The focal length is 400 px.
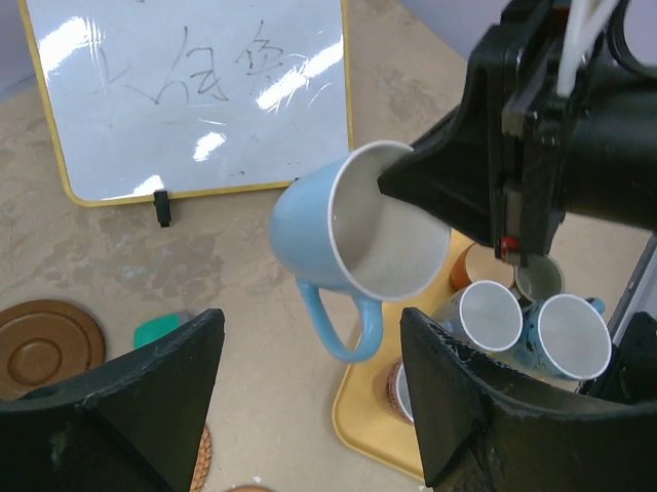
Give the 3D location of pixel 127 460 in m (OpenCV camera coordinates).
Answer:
(-0.040, 0.041, 0.076)

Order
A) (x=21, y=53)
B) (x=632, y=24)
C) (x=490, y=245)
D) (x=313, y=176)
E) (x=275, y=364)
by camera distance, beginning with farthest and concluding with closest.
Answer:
1. (x=632, y=24)
2. (x=21, y=53)
3. (x=275, y=364)
4. (x=313, y=176)
5. (x=490, y=245)

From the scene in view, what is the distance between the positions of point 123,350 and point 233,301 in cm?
11.1

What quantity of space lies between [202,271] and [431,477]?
0.359m

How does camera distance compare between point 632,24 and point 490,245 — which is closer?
point 490,245

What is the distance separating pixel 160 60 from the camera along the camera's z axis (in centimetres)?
38.0

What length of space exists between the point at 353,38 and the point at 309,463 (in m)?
0.561

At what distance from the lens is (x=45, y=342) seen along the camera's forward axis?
357 mm

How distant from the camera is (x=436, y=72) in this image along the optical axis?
606 millimetres

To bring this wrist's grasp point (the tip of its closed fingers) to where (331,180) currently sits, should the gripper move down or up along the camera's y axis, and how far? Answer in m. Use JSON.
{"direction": "up", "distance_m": 0.058}

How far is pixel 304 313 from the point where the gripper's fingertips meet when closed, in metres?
0.288

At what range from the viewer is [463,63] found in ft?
2.061

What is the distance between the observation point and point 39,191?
0.407m

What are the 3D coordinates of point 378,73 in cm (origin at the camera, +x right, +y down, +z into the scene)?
(6.5, -25.5, 57.6)

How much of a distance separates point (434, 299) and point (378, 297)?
29.2 centimetres

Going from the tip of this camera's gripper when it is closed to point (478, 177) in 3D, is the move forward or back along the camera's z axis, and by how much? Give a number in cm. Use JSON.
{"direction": "forward", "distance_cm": 3.2}

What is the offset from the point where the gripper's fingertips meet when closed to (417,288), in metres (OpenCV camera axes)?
(0.053, -0.004, 0.068)

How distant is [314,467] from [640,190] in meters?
0.363

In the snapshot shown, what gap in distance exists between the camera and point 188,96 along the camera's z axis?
0.396m

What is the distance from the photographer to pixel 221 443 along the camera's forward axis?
0.371 m

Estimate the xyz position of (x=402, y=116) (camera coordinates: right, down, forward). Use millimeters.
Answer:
(97, -187, 559)

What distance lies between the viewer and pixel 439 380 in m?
0.096

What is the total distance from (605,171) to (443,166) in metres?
0.071

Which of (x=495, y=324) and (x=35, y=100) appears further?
(x=35, y=100)

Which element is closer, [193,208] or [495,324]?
[495,324]

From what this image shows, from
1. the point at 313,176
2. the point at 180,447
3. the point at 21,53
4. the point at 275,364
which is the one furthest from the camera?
the point at 21,53

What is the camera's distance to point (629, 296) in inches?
21.69
